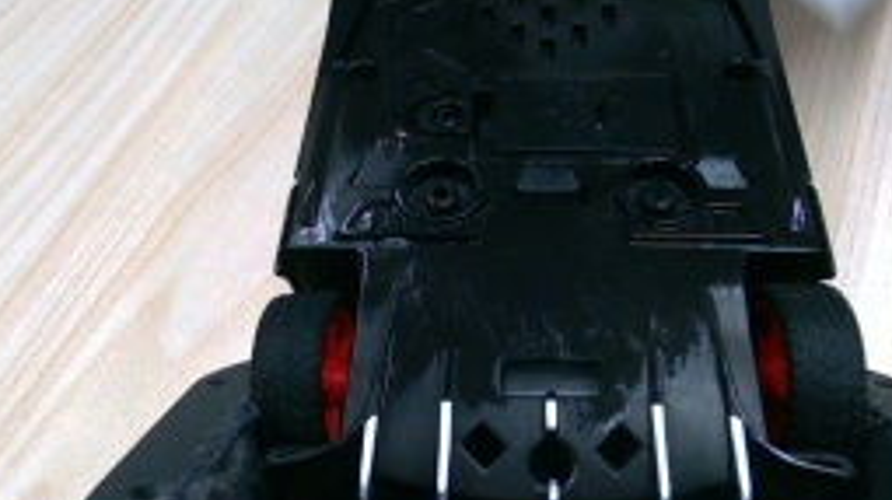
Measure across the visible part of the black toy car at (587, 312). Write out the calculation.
Actual span ≈ 6.1 cm
Edge pixels: (267, 312), (848, 312)
Span in the image = 848 − 267 = 581 px
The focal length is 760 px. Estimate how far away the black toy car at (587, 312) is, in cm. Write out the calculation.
Depth = focal length × actual span ÷ span in the image = 760 × 6.1 ÷ 581 = 8.0 cm
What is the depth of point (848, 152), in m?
0.136
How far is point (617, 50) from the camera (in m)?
0.098
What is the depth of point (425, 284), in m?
0.080
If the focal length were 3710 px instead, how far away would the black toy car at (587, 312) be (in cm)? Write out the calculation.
Depth = focal length × actual span ÷ span in the image = 3710 × 6.1 ÷ 581 = 39.0 cm
